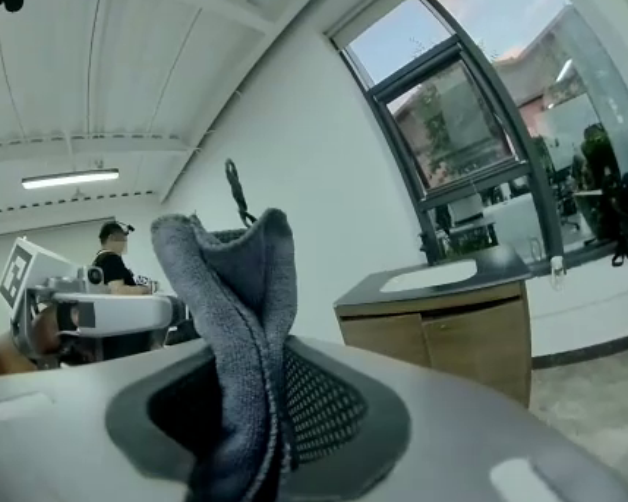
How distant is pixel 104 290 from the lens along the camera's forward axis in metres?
0.174

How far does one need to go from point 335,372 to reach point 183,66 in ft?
8.115

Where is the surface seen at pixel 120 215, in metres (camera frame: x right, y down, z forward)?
(-3.669, -0.608, 3.194)

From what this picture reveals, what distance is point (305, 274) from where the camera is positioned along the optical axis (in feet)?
6.321

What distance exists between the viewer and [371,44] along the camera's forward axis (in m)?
1.384

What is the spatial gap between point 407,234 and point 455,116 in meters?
0.870

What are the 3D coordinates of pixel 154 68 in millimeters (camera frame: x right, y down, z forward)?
(-1354, -1645, 1243)

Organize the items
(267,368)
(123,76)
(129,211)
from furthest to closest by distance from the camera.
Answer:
(129,211), (123,76), (267,368)

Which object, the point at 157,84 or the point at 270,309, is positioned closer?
the point at 270,309

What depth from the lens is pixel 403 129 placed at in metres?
1.475

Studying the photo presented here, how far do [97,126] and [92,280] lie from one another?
9.372 feet

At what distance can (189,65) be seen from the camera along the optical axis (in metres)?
1.406

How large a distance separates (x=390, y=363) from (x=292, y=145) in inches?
74.24

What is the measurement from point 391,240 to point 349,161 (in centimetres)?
59.8

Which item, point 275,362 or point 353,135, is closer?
point 275,362

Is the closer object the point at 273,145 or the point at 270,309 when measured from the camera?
the point at 270,309

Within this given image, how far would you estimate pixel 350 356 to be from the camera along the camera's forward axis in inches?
3.44

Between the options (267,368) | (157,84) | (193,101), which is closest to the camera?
(267,368)

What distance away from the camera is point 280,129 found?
1741 mm

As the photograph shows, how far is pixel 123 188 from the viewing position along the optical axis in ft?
9.759

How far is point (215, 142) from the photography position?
2.358 m

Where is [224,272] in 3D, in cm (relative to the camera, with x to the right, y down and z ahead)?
(-3.7, 1.0, 8.8)

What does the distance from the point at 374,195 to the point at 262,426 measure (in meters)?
1.468
